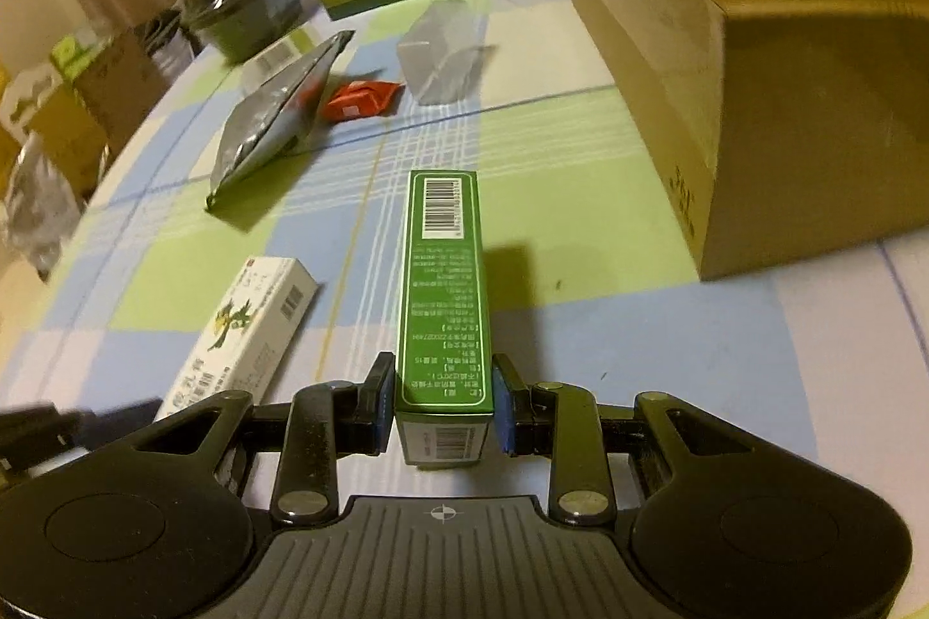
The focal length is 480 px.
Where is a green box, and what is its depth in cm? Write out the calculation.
Location: (444, 281)
Edges: (400, 318), (488, 318)
Span in the image = 488 - 400 = 88 px
Actual span: about 2.5 cm
Distance from the camera = focal length * actual span / span in the image = 480 * 2.5 / 88 = 13.6 cm
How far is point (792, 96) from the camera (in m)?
0.12
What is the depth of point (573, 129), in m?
0.29
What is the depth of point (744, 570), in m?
0.04
